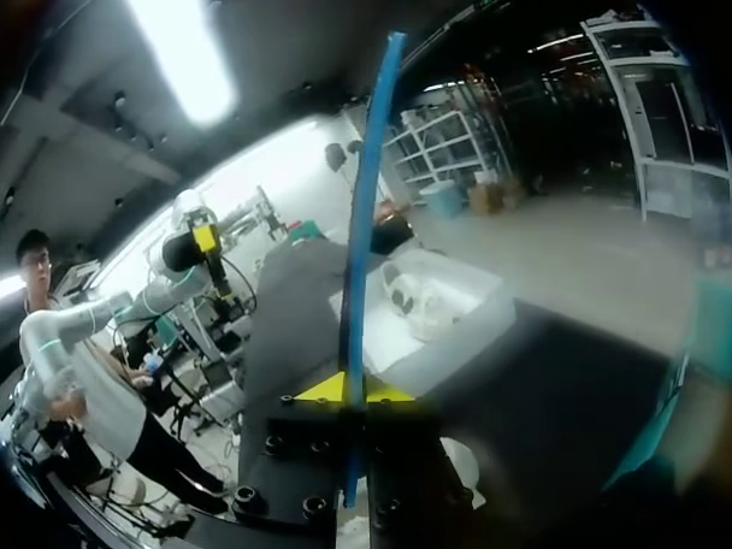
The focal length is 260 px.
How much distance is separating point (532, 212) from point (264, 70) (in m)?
3.912

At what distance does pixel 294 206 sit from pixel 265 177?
0.741 metres

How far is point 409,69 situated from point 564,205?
315.5 centimetres

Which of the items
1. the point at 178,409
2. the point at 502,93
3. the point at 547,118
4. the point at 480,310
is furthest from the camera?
the point at 502,93

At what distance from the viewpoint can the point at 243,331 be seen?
2903 mm

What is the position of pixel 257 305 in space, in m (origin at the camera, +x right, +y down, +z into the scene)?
(-0.662, 0.185, 1.439)

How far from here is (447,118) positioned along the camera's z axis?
2890 millimetres

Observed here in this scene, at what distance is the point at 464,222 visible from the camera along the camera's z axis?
314.8cm

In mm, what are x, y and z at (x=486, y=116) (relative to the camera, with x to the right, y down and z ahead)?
(1540, -2000, 2490)

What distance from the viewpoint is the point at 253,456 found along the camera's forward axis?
1.311 ft

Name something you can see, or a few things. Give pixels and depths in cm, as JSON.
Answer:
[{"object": "insole", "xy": [366, 219], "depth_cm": 8.8}]

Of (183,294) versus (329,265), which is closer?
(183,294)

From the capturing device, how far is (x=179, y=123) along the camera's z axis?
2.397 m

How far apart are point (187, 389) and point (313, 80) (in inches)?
181.79

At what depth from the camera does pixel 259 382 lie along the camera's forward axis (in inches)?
26.16

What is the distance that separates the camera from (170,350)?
1.655 meters

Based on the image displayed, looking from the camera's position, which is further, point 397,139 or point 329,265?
point 397,139

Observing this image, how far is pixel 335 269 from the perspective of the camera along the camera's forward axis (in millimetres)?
1288
